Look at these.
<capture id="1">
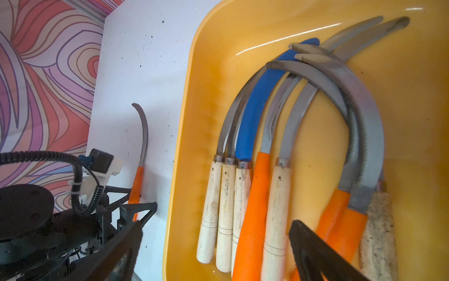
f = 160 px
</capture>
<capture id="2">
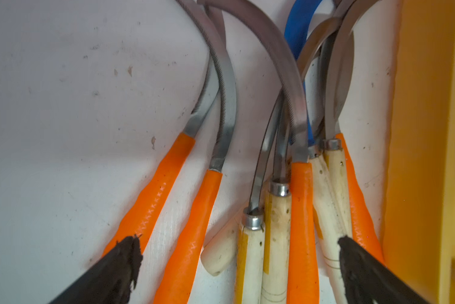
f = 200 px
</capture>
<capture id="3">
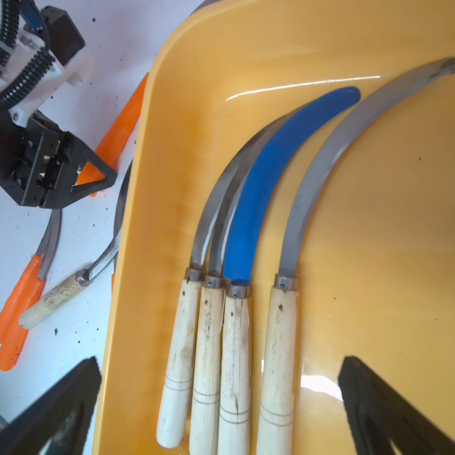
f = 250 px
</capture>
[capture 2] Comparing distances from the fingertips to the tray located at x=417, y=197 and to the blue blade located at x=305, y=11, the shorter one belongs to the tray.
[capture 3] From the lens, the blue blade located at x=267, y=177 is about 20.4 cm away.
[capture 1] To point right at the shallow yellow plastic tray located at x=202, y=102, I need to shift 2.4 cm to the left and 3.3 cm up.
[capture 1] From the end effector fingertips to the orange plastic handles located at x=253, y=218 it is 10.1 cm.
